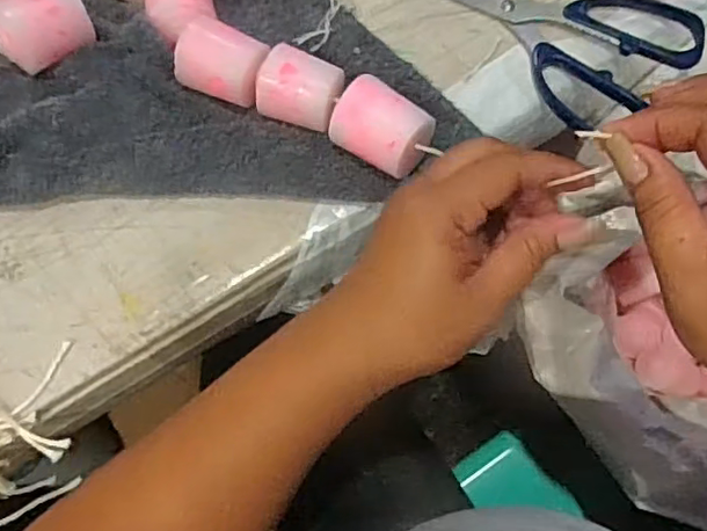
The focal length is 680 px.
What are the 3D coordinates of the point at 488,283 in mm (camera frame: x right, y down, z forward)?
(53, 7, 265)

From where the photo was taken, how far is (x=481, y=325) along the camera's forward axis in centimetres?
26.6

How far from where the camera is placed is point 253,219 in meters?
0.348

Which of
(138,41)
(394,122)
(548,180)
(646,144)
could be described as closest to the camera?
(646,144)

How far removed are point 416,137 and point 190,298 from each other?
137 millimetres

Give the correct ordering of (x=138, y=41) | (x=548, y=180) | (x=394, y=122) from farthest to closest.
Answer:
(x=138, y=41) > (x=394, y=122) > (x=548, y=180)

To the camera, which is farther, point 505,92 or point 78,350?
point 505,92

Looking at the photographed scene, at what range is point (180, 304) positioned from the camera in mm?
337

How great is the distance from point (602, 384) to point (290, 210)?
0.206 meters

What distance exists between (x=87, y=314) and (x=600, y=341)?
282mm

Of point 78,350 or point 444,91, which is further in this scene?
point 444,91

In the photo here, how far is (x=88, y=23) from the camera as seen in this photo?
0.366m

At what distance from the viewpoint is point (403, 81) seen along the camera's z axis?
36.3 centimetres

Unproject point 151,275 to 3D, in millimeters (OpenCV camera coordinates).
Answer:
(-101, 5, 340)

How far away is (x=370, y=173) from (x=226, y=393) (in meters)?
0.130

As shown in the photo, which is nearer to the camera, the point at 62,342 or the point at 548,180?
the point at 548,180

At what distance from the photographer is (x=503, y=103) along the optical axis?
14.46 inches

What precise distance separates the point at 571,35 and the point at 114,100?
0.253m

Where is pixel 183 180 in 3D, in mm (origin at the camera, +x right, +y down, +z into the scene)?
(-86, -44, 343)

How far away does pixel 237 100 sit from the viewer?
1.140 feet

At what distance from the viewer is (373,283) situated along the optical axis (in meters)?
0.272

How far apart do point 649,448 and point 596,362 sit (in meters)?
0.054

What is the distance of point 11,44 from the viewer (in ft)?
1.179
